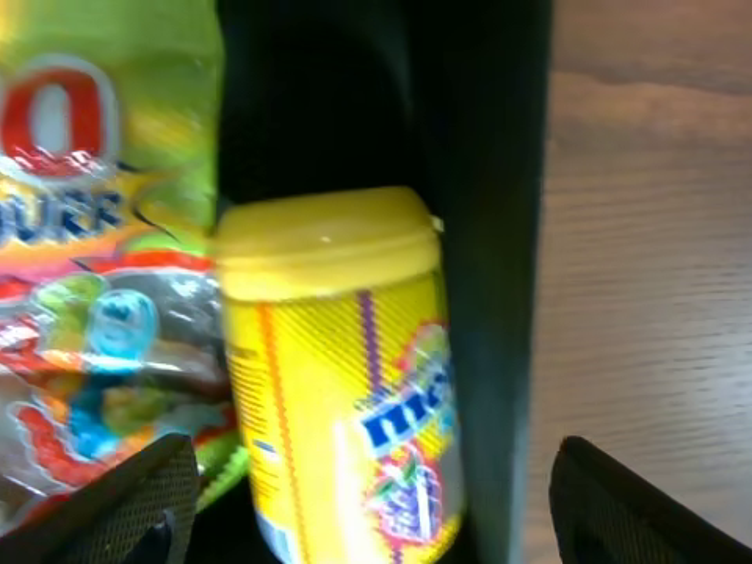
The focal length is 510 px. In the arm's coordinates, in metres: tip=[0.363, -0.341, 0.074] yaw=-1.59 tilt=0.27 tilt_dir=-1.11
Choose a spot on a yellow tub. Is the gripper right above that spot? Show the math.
Yellow tub: at (337, 394)
Where the gripper would land: (344, 401)
Offset right in the picture ≈ -0.001 m
Offset up in the picture ≈ 0.002 m
Picture right, in the arm's axes = (cos(yaw), sin(yaw)) = (cos(-1.59), sin(-1.59)) = (-0.019, -1.000)
Picture up, in the arm's axes = (-sin(yaw), cos(yaw)) = (1.000, -0.019)
Move = offset right × picture right + offset up × picture up = -0.001 × (-0.019, -1.000) + 0.002 × (1.000, -0.019) = (0.002, 0.001) m
Goal = tip + move = (0.363, -0.341) + (0.002, 0.001) = (0.365, -0.340) m
Length of the move = √(0.002² + 0.001²) = 0.002 m
Lined up (within 0.02 m)? 0.002 < 0.02, so yes
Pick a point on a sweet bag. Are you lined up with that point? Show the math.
Sweet bag: at (39, 315)
Where the gripper would land: (344, 401)
Offset right in the picture ≈ -0.072 m
Offset up in the picture ≈ 0.012 m
Picture right, in the arm's axes = (cos(yaw), sin(yaw)) = (cos(-1.59), sin(-1.59)) = (-0.019, -1.000)
Picture up, in the arm's axes = (-sin(yaw), cos(yaw)) = (1.000, -0.019)
Move = offset right × picture right + offset up × picture up = -0.072 × (-0.019, -1.000) + 0.012 × (1.000, -0.019) = (0.013, 0.072) m
Goal = tip + move = (0.363, -0.341) + (0.013, 0.072) = (0.376, -0.269) m
Length of the move = √(0.013² + 0.072²) = 0.073 m
Lined up (within 0.02 m)? 0.073 ≥ 0.02, so no
